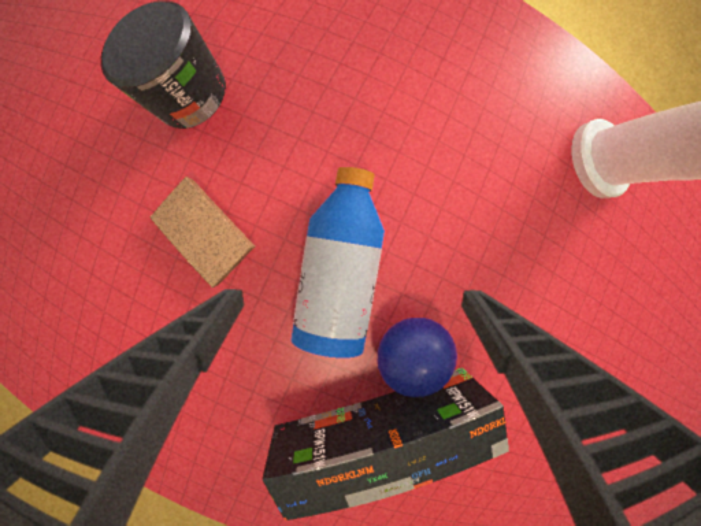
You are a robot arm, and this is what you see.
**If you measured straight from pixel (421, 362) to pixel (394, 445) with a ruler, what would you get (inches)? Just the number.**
2.6

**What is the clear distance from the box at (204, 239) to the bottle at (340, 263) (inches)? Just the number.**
1.8

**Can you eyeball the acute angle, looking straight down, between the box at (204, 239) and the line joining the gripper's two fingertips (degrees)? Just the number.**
46

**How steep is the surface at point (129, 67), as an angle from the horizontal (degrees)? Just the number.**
0

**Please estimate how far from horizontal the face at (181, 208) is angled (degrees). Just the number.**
0

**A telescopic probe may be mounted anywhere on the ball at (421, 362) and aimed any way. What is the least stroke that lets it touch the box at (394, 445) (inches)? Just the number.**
0.3

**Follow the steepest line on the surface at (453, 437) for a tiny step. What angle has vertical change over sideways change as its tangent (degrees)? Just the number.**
0

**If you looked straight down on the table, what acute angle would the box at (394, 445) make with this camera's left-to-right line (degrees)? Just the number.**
16

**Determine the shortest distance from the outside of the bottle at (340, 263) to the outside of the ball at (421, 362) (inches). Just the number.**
0.5

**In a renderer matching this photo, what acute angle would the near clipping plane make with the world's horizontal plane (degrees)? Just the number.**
6

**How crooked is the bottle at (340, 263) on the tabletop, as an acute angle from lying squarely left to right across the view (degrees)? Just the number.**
80

